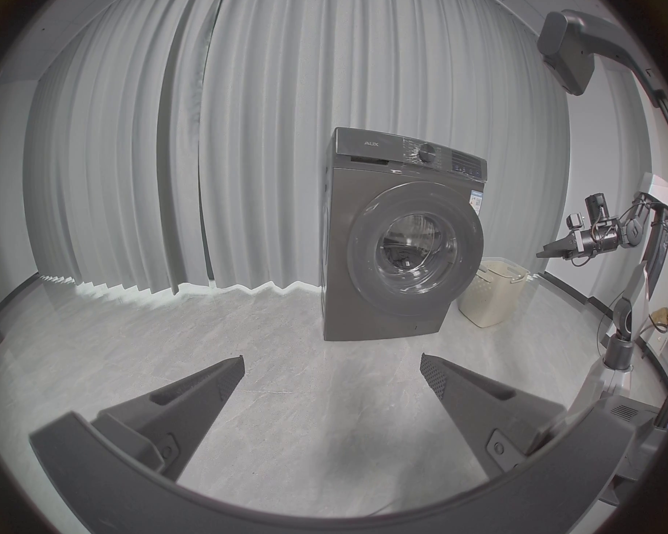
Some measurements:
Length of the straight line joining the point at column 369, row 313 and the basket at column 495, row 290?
0.721 m.
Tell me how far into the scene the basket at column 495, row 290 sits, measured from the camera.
0.827 m.
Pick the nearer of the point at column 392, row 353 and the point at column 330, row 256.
The point at column 330, row 256.
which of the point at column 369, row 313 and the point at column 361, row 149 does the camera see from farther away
The point at column 369, row 313.
